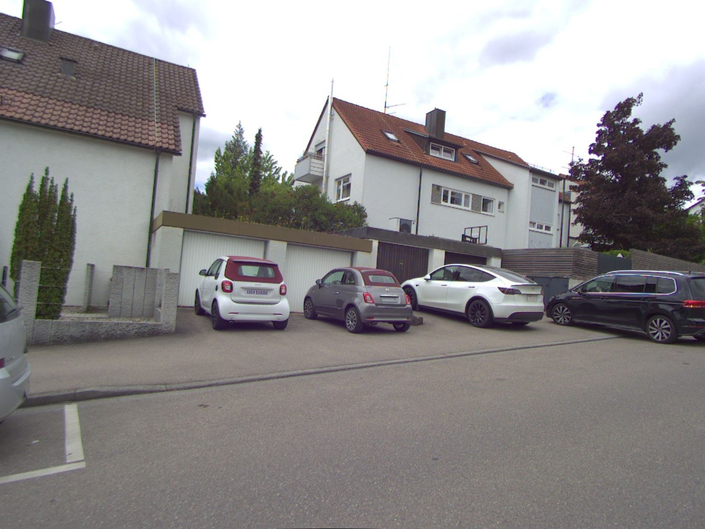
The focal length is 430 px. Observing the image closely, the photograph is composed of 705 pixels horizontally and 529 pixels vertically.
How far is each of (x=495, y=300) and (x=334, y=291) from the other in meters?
4.20

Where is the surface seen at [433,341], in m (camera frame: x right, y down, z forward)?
(1.71, 1.57, 9.23)

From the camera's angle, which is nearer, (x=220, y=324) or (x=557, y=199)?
(x=220, y=324)

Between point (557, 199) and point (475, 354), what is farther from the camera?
point (557, 199)

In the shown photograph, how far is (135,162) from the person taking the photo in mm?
13461

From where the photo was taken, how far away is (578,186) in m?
33.5

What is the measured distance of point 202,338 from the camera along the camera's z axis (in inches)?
320

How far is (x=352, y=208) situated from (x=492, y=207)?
9826 millimetres

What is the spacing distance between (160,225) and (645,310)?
40.5ft

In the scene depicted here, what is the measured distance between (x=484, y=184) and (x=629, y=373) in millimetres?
20533

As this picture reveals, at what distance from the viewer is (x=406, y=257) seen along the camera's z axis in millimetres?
16077

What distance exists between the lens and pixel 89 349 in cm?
705

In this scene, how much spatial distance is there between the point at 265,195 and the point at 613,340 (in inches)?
553

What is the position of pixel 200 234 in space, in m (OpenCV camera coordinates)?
(-4.27, -0.81, 11.99)

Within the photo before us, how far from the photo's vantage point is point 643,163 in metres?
28.7

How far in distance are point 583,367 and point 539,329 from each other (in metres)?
4.35

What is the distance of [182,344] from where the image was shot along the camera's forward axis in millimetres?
7608

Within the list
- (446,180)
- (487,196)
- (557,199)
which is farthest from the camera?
(557,199)

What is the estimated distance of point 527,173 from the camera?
2599 cm

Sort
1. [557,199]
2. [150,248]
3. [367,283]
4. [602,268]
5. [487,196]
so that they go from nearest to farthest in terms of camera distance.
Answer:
[367,283] → [150,248] → [602,268] → [487,196] → [557,199]

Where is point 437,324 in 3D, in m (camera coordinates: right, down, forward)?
(2.22, 1.51, 11.46)

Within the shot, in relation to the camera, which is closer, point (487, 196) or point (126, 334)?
point (126, 334)

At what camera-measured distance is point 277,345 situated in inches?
320
